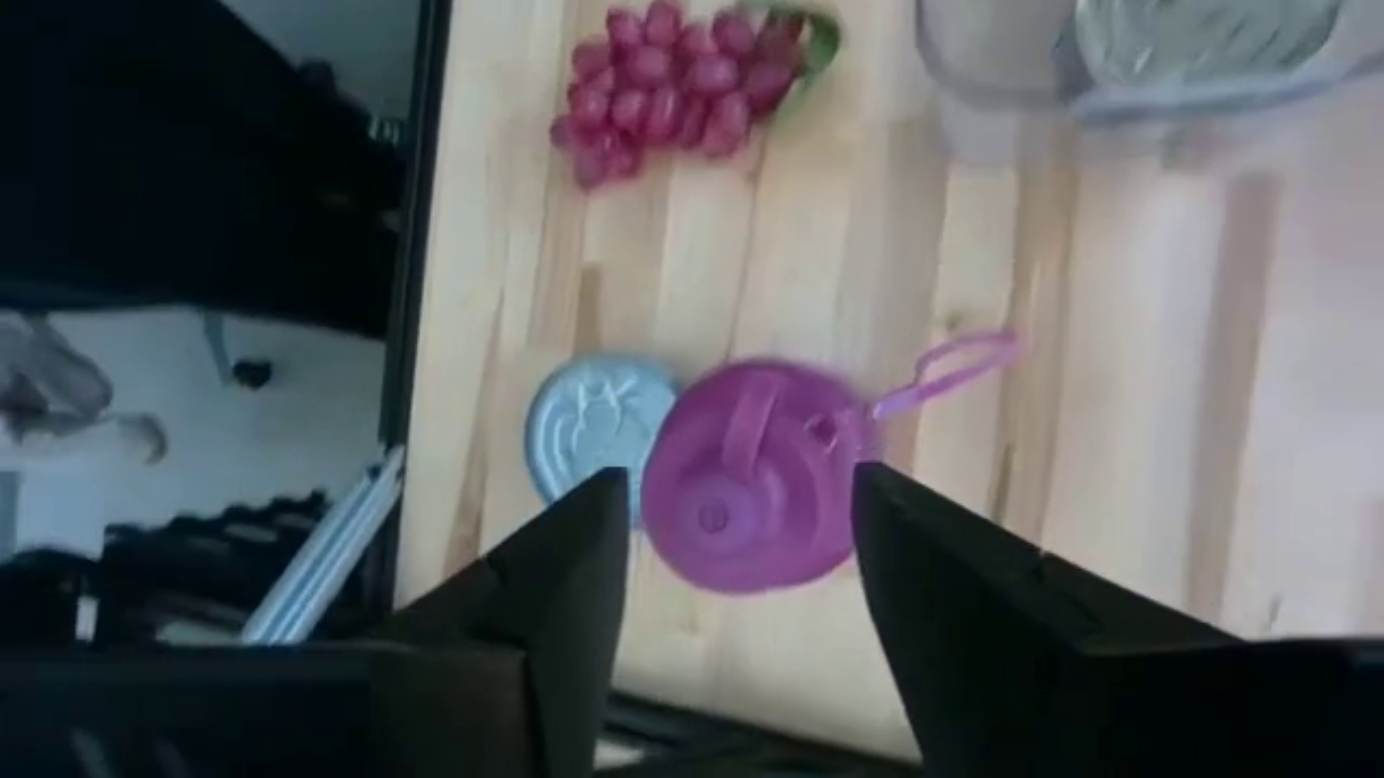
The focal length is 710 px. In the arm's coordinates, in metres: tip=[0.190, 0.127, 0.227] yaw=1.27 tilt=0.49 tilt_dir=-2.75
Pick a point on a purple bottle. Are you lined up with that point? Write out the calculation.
Purple bottle: at (770, 431)
Spot straight below the gripper: (814, 468)
Offset right in the picture ≈ -0.010 m
Offset up in the picture ≈ 0.008 m
Picture right, in the arm's axes = (cos(yaw), sin(yaw)) = (cos(1.27), sin(1.27)) = (0.296, 0.955)
Picture up, in the arm's axes = (-sin(yaw), cos(yaw)) = (-0.955, 0.296)
Move = offset right × picture right + offset up × picture up = -0.010 × (0.296, 0.955) + 0.008 × (-0.955, 0.296) = (-0.011, -0.007) m
New position = tip + move = (0.190, 0.127) + (-0.011, -0.007) = (0.179, 0.120) m
Distance to move = √((-0.011)² + (-0.007)²) = 0.013 m
Lined up (within 0.02 m)? 0.013 < 0.02, so yes
